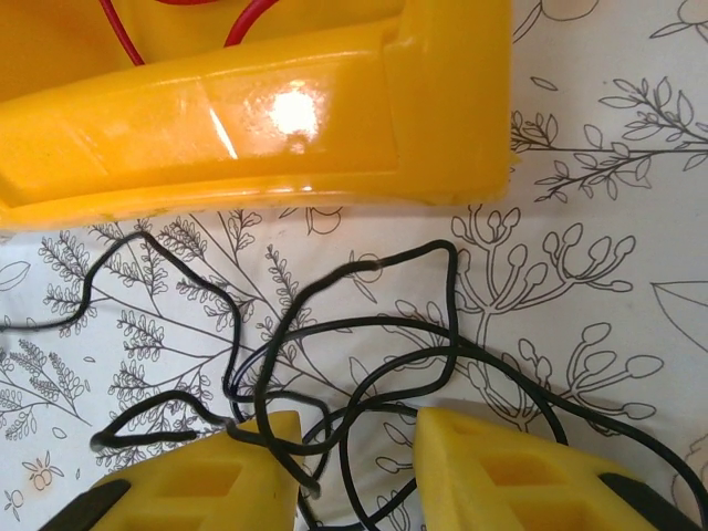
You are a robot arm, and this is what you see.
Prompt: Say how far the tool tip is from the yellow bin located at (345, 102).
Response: ~67mm

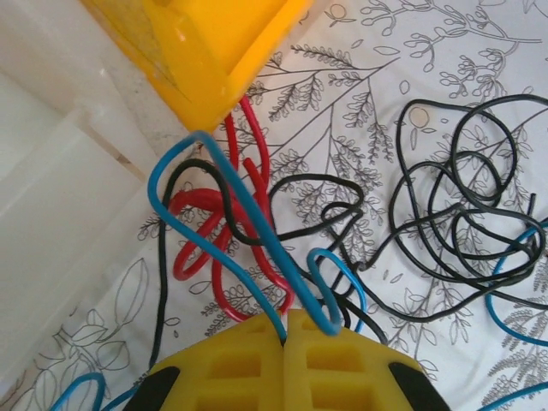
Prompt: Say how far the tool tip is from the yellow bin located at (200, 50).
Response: ~75mm

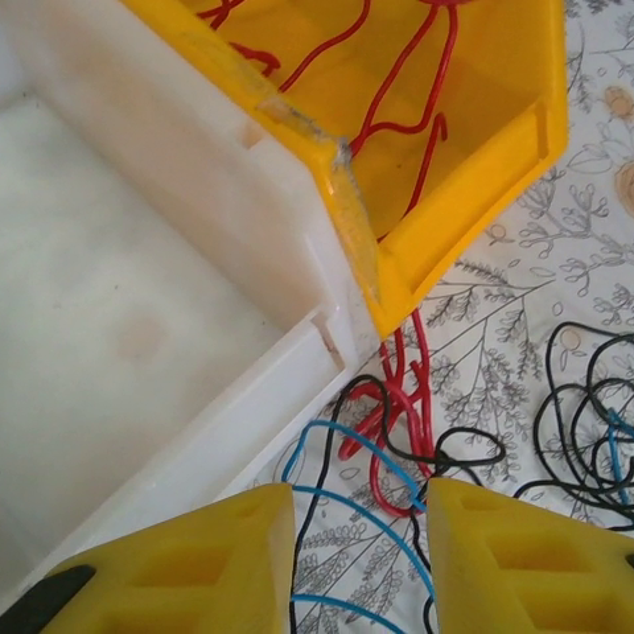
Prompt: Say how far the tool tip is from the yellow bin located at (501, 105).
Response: ~174mm

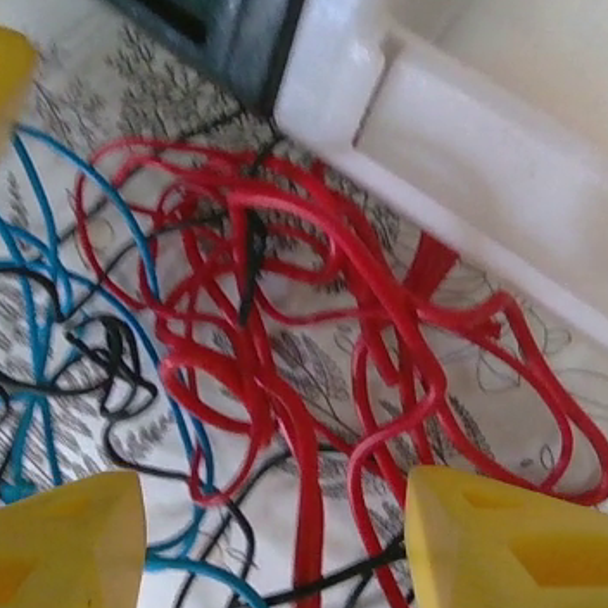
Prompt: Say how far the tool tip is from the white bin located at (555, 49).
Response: ~103mm

